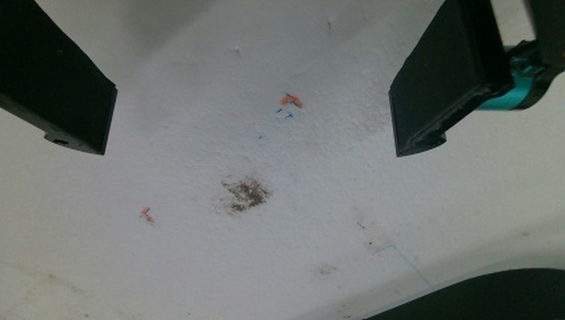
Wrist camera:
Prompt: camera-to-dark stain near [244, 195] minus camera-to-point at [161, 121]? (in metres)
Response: around 0.021m

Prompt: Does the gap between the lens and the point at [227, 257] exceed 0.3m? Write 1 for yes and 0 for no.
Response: 0

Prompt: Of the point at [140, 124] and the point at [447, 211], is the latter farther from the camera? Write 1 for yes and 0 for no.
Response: 1

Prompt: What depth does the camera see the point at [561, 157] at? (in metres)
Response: around 0.136m

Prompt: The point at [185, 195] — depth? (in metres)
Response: around 0.151m

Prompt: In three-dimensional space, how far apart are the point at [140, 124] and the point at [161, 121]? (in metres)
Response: around 0.010m

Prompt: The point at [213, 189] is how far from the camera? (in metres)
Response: around 0.149m

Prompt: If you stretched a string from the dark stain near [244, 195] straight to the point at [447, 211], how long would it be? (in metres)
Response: around 0.109m

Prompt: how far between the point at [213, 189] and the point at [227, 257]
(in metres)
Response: around 0.052m

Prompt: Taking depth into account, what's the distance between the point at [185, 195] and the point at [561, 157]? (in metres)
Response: around 0.184m

